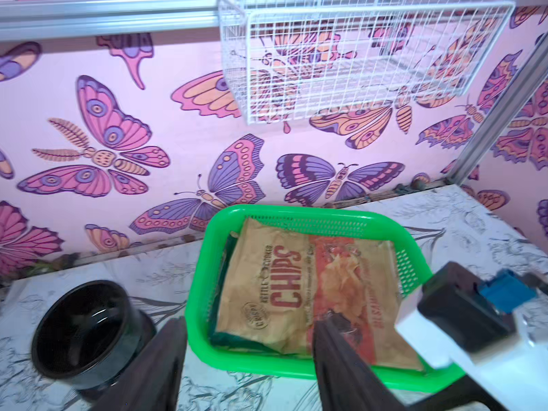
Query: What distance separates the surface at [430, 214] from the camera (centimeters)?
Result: about 61.1 centimeters
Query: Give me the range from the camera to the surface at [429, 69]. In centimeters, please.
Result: about 46.3 centimeters
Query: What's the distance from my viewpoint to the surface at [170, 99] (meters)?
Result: about 0.350 meters
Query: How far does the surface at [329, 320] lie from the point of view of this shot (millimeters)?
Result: about 352 millimeters
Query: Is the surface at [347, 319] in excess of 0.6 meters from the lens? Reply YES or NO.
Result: NO
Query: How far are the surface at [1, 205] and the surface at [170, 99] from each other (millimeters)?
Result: about 350 millimeters
